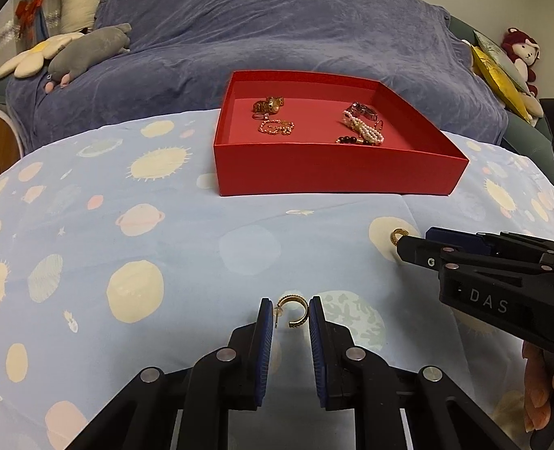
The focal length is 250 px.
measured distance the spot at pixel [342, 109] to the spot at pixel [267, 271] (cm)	30.6
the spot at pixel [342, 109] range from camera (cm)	35.5
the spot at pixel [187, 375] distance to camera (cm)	6.8
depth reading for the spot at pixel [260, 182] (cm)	20.1
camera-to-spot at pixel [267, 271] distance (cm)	16.2
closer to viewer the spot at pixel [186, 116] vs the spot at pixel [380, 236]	spot at pixel [380, 236]
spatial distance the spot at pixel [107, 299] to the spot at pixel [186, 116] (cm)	27.2
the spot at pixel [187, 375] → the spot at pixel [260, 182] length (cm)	15.7
